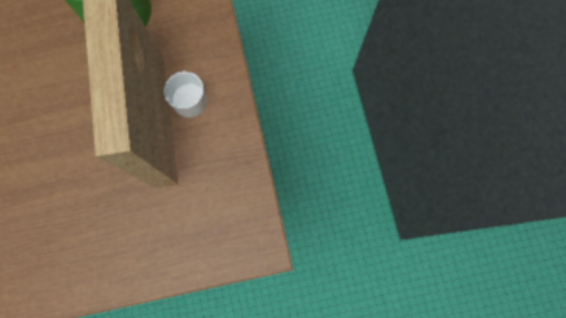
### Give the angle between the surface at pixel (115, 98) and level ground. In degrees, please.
1

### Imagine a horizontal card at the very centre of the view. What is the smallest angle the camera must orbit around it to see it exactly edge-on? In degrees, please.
77

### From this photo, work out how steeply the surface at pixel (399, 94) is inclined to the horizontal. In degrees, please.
90

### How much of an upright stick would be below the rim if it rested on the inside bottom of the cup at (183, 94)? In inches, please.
1.2

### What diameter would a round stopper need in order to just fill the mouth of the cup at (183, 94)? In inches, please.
1.7

